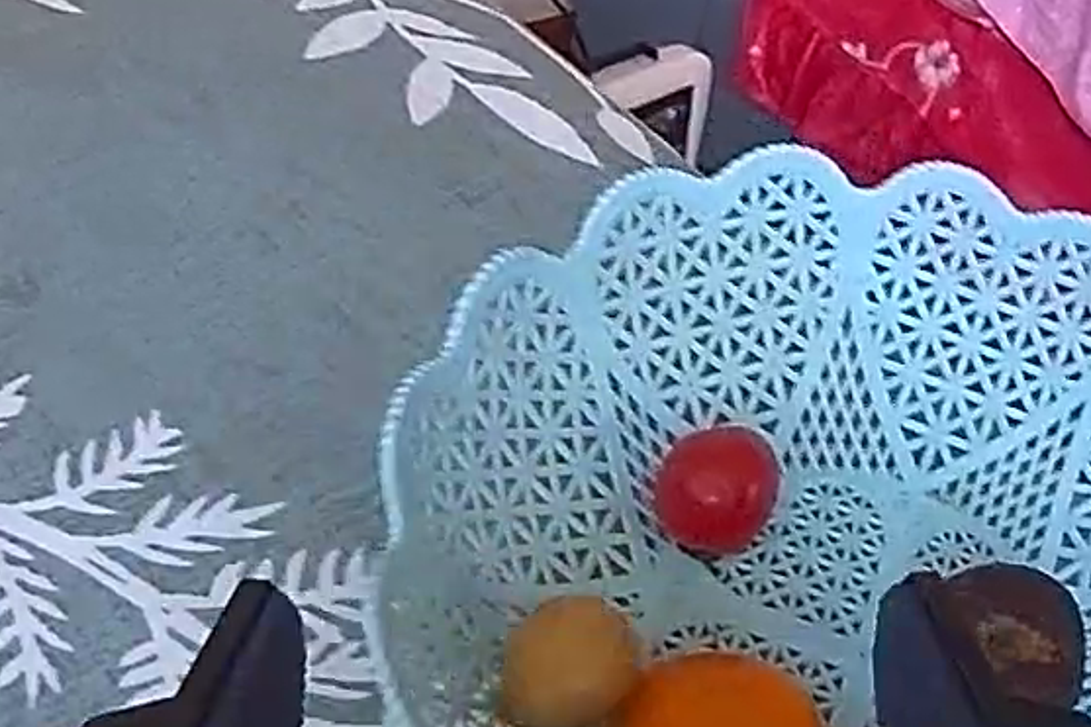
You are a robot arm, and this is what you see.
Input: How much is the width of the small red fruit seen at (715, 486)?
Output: 28 millimeters
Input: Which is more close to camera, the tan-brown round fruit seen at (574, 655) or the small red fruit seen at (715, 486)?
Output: the tan-brown round fruit
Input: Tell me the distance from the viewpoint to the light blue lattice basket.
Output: 298 millimeters
